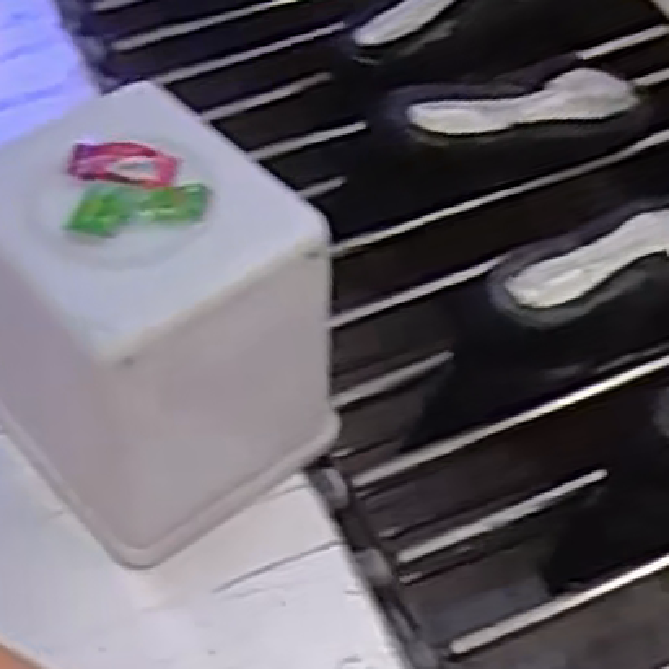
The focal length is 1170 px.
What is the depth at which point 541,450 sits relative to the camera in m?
0.691

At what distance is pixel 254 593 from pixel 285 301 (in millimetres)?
151

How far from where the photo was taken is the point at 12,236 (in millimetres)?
526

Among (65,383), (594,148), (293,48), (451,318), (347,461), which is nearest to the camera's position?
(65,383)

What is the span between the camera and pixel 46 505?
61.7 centimetres

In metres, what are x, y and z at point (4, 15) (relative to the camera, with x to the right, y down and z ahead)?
(-0.275, -0.264, 0.979)

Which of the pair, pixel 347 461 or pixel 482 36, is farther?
pixel 482 36

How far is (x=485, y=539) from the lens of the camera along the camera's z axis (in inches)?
25.47

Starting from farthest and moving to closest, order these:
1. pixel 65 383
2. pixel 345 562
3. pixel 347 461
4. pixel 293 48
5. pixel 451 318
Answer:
1. pixel 293 48
2. pixel 451 318
3. pixel 347 461
4. pixel 345 562
5. pixel 65 383

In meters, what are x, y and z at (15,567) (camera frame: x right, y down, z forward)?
(-0.170, 0.124, 0.605)

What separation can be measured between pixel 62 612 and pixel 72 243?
0.634 ft

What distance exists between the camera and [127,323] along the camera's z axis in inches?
19.33

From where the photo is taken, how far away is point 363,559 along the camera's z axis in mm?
634

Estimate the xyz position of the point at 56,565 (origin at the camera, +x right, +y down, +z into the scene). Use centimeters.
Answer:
(-14.6, 12.1, 59.9)

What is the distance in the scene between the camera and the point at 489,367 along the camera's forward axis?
0.719 m

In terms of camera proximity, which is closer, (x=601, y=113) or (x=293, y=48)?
(x=601, y=113)

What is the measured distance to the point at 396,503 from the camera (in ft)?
2.161

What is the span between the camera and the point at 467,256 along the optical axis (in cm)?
79.6

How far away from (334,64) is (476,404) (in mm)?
333

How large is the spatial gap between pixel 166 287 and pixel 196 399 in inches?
2.68

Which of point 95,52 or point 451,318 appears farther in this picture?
point 95,52

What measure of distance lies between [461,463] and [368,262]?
0.182m

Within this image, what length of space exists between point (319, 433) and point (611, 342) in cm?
19.2
